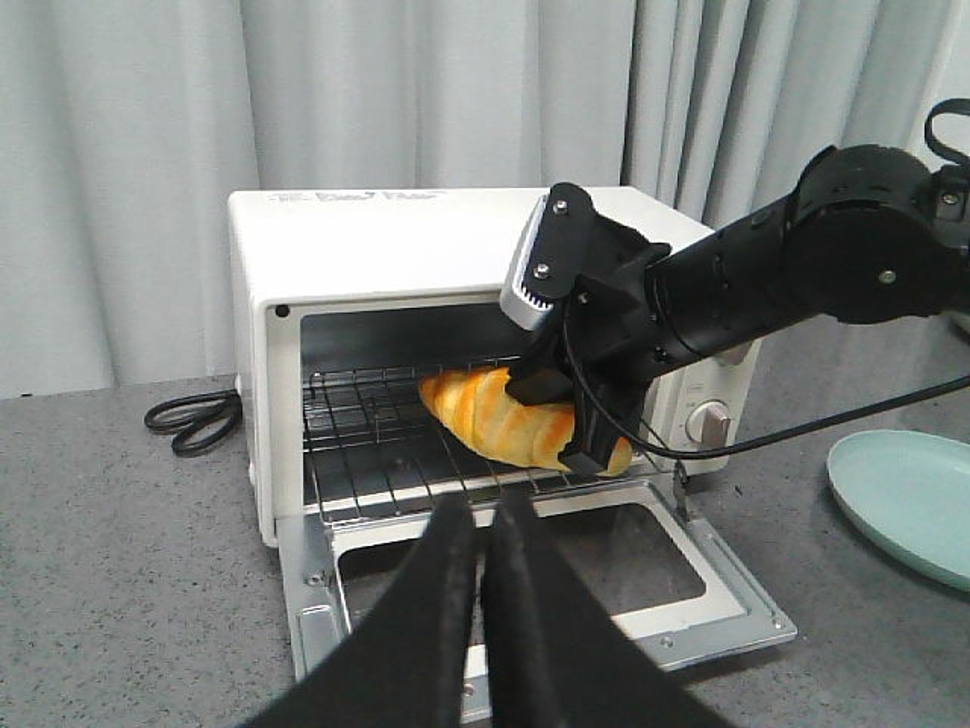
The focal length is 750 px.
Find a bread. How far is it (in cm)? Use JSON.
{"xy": [513, 433], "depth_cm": 48.1}
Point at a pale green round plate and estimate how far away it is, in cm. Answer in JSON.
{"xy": [901, 484], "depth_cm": 64.5}
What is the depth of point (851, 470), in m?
0.633
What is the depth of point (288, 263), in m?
0.449
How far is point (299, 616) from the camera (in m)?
0.421
